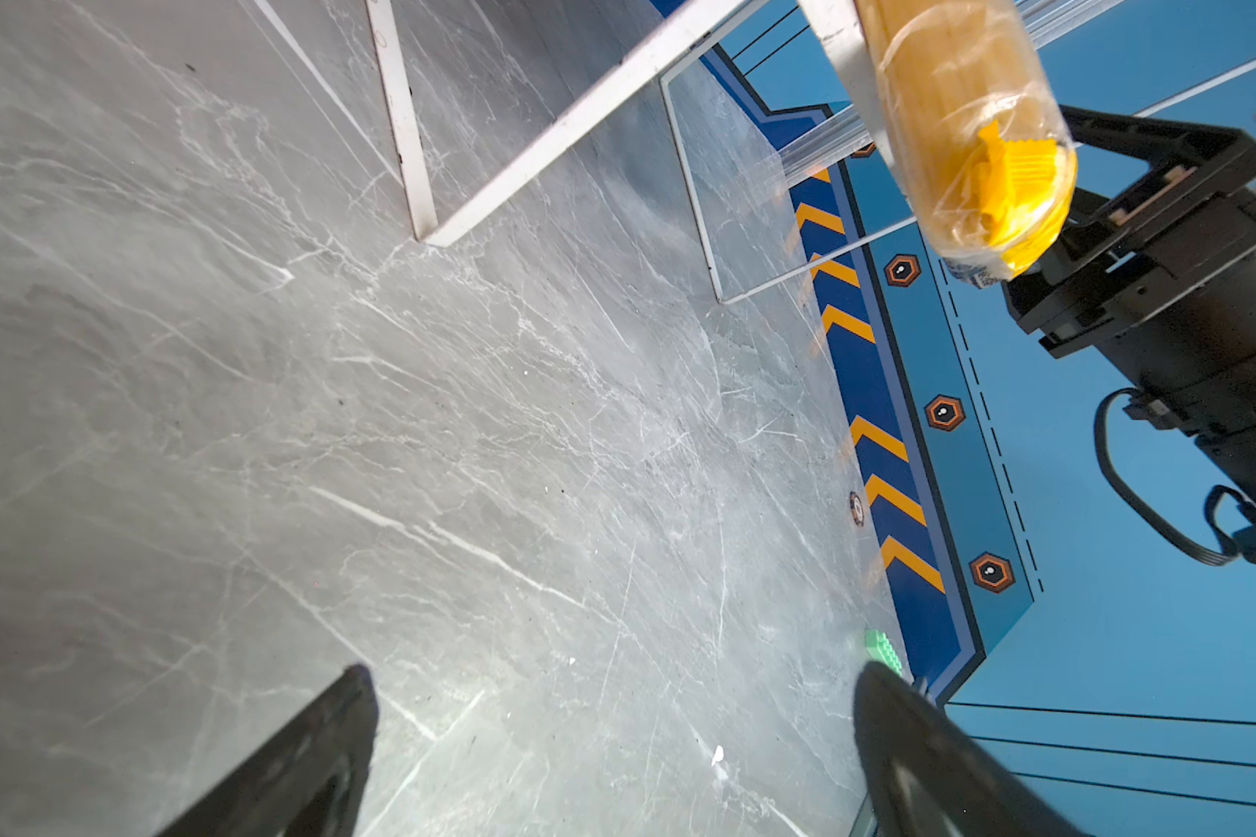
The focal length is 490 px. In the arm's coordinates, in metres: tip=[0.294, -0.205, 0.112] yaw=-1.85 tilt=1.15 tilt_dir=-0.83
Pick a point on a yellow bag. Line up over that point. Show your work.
Yellow bag: at (980, 138)
Spot straight below the gripper: (366, 683)
Offset right in the image ≈ 0.062 m
Offset up in the image ≈ 0.134 m
Image right, in the arm's axes = (cos(yaw), sin(yaw)) = (cos(-1.85), sin(-1.85)) = (-0.276, -0.961)
Image up, in the arm's axes = (-sin(yaw), cos(yaw)) = (0.961, -0.276)
Move = offset right · image right + offset up · image up = 0.062 · (-0.276, -0.961) + 0.134 · (0.961, -0.276) = (0.112, -0.097) m
New position = tip + move = (0.294, -0.205) + (0.112, -0.097) = (0.406, -0.302) m
Length of the move = √(0.112² + (-0.097)²) = 0.148 m
Lined up already (within 0.02 m)? 0.148 ≥ 0.02, so no
